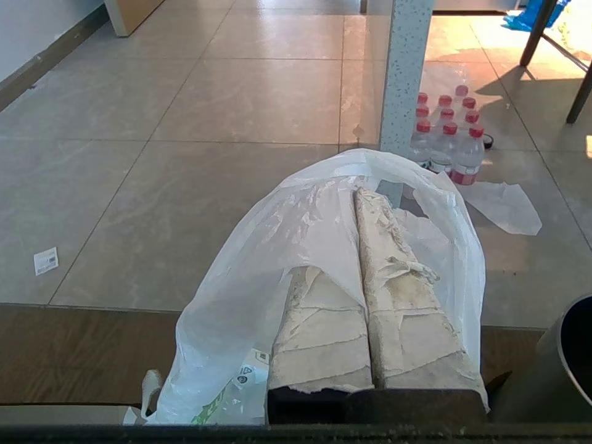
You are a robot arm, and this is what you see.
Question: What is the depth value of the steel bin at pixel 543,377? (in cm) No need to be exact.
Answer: 49 centimetres

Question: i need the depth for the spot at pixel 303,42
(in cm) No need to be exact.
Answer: 180 centimetres

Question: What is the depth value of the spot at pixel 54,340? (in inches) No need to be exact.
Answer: 32 inches

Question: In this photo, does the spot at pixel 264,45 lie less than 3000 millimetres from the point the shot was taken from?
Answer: yes

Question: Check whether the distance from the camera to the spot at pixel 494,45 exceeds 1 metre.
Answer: yes

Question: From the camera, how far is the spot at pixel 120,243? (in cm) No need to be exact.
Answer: 99 centimetres

